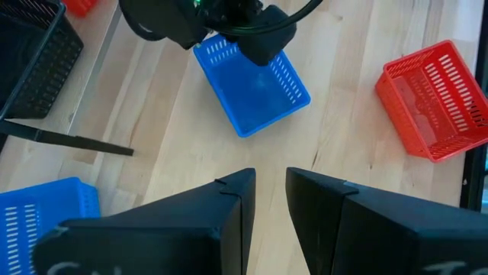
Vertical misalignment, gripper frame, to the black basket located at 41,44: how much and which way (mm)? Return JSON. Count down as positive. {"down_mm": -61}
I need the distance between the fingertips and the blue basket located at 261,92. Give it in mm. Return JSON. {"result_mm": 322}
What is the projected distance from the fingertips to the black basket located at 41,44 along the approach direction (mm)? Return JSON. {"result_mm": 115}
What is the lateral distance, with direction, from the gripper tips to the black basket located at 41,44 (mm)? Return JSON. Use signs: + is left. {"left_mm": 176}
